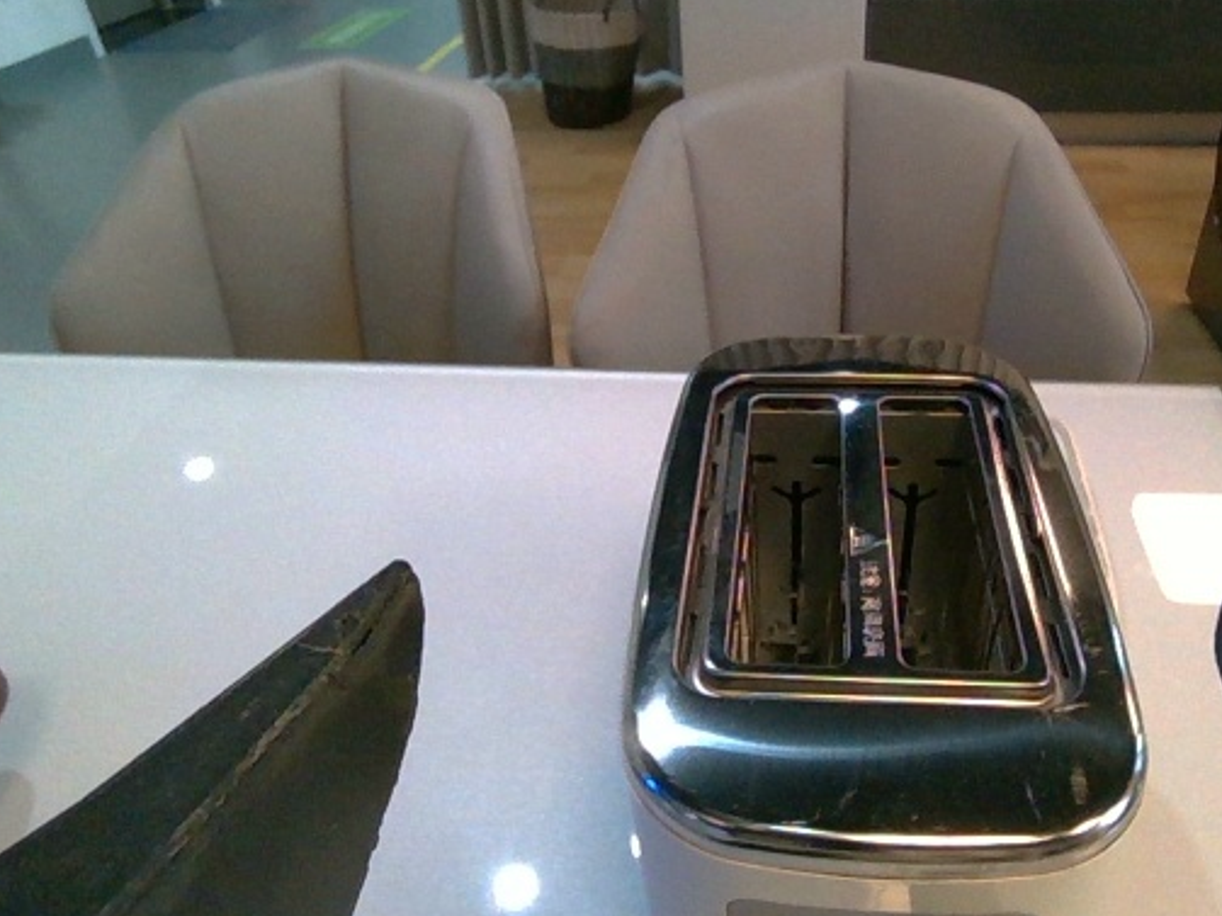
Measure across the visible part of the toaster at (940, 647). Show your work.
True size ≈ 15.0 cm
Edge pixels: (630, 647), (1121, 647)
Size in the image = 1121 - 630 = 491 px
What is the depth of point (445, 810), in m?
0.461
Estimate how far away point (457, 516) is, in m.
0.642
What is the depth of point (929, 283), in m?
0.913
